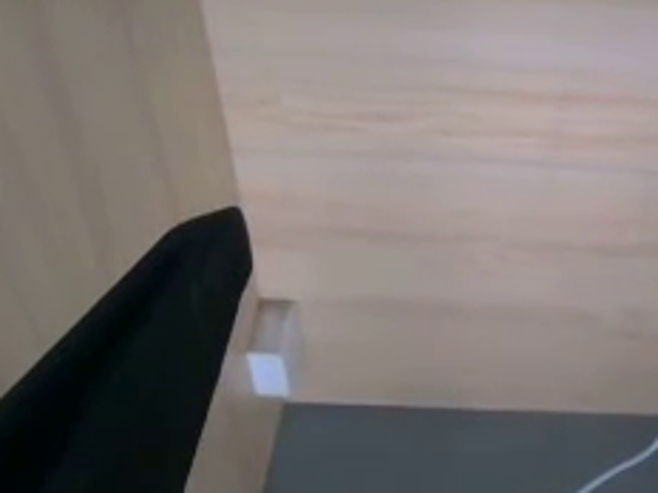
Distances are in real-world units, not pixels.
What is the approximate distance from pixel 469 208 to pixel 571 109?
0.144 m

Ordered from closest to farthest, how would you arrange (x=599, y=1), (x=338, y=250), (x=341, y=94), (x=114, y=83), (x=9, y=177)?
1. (x=9, y=177)
2. (x=114, y=83)
3. (x=599, y=1)
4. (x=341, y=94)
5. (x=338, y=250)

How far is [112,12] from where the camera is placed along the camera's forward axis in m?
0.614

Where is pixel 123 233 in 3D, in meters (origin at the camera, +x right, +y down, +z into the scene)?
(-0.125, -0.006, 0.652)

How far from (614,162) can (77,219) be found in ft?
1.518

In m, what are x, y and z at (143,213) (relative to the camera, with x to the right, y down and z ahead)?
(-0.118, -0.020, 0.680)

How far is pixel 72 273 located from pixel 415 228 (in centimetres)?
39.0

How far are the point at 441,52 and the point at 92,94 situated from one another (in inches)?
11.55

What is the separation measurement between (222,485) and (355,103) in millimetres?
387

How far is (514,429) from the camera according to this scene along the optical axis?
1.075 meters

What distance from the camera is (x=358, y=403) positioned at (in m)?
1.120

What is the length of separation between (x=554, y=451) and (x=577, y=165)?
0.382m

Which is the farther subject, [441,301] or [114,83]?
[441,301]

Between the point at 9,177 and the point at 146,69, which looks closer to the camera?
the point at 9,177

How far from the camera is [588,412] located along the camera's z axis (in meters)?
1.073

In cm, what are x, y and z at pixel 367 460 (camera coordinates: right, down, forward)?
(4.8, 24.6, 108.1)

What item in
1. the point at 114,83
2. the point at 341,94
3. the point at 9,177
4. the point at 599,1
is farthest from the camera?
the point at 341,94

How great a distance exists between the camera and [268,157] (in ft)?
2.839

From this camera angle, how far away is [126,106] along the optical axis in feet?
2.114

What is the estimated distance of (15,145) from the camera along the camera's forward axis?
0.516 m

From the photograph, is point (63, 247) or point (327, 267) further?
point (327, 267)

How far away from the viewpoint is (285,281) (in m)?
0.977

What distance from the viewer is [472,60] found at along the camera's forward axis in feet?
2.535
